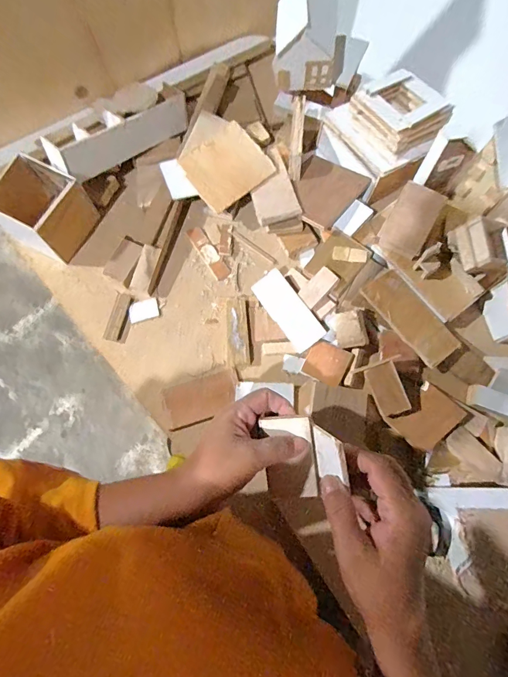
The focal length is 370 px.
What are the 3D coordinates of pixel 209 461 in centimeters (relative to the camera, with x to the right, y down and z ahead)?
(-3.8, 10.5, 32.1)

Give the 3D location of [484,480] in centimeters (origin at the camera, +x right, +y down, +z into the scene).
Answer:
(26.5, 16.4, 43.0)

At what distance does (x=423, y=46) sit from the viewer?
807 millimetres

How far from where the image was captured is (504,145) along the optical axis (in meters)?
0.42

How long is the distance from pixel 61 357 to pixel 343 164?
4.085ft

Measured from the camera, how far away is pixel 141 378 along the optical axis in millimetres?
484

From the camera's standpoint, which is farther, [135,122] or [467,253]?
[135,122]

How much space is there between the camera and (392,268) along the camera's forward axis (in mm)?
503

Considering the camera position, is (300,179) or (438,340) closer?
(438,340)

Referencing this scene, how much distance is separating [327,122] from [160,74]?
0.27 meters

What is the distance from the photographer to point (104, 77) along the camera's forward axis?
1.841 ft

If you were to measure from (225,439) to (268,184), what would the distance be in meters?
0.36

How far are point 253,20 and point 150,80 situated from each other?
0.663ft

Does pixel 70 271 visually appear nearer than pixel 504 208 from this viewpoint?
No

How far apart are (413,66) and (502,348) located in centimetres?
71.9

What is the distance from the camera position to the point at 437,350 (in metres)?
0.47

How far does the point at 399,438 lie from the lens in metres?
0.44

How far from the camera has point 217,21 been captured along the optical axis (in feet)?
1.91

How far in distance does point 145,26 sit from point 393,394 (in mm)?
618

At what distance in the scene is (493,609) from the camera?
0.40 meters

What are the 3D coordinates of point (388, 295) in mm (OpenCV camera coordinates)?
(174, -55, 482)
